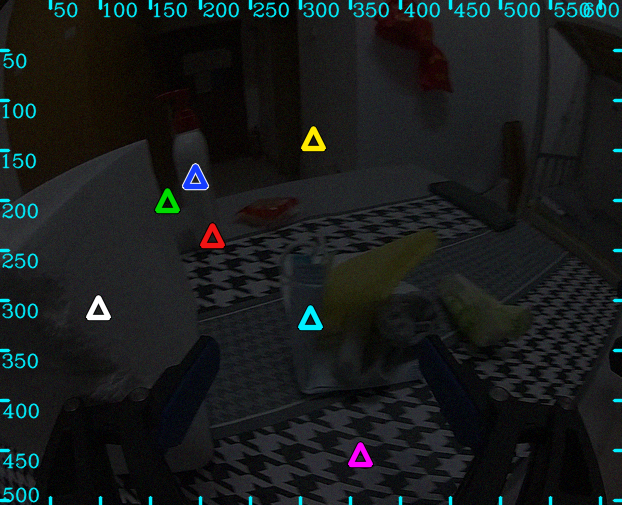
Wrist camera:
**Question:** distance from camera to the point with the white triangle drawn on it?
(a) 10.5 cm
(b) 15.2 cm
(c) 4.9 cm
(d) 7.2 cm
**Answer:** (d) 7.2 cm

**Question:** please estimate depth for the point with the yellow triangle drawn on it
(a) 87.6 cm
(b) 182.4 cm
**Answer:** (b) 182.4 cm

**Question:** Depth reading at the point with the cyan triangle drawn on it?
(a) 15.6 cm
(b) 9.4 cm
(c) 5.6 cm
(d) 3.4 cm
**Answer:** (a) 15.6 cm

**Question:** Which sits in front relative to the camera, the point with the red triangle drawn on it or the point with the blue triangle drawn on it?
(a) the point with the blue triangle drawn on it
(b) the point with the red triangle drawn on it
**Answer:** (a) the point with the blue triangle drawn on it

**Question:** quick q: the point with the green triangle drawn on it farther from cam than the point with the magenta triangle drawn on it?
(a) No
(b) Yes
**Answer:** (b) Yes

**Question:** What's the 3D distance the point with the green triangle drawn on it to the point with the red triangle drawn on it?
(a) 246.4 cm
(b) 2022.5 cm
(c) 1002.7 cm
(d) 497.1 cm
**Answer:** (a) 246.4 cm

